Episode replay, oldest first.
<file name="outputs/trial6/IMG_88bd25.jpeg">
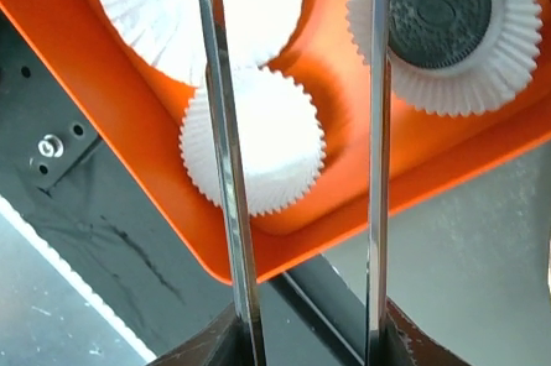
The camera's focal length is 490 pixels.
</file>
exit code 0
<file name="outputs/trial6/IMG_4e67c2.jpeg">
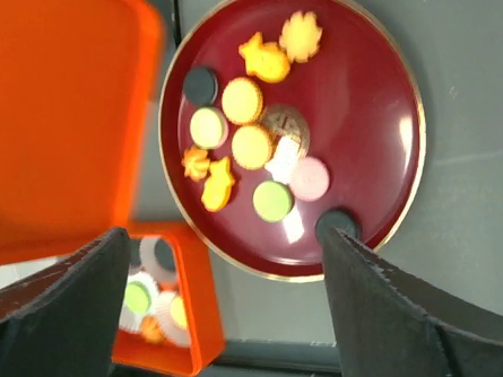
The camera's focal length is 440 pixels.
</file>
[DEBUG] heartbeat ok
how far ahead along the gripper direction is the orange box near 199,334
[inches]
4.5 inches along the approach axis.
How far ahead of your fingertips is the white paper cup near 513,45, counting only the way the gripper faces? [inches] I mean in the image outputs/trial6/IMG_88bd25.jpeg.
4.0 inches ahead.
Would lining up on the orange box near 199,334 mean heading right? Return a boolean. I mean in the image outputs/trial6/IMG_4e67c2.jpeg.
false
